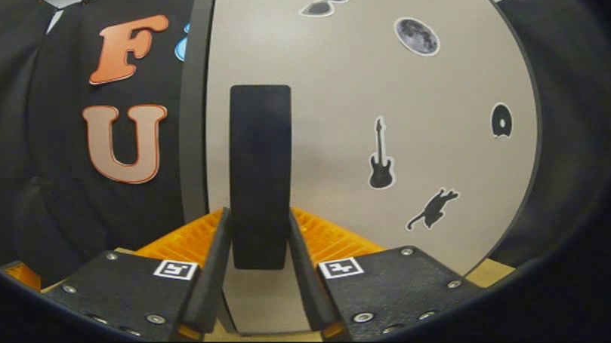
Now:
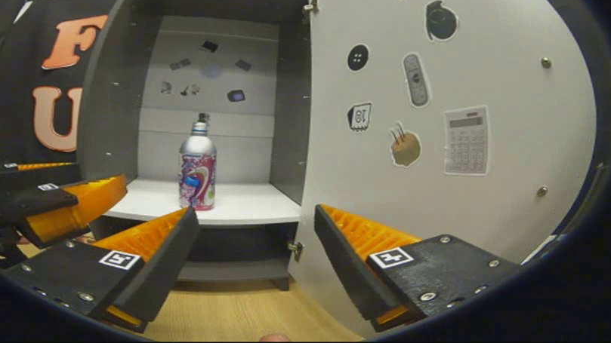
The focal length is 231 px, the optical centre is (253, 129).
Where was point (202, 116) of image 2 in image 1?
hidden
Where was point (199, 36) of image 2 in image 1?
hidden
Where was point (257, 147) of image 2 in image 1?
hidden
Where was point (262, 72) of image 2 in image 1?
hidden
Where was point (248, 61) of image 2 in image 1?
hidden
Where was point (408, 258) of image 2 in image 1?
on the gripper
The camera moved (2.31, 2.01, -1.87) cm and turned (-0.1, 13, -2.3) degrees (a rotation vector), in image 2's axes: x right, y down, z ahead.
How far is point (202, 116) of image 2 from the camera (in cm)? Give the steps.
Same point in image 1: hidden, so can't triangulate
Depth ≈ 62.0 cm
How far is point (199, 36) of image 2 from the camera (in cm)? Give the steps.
Same point in image 1: hidden, so can't triangulate
Depth ≈ 63.1 cm
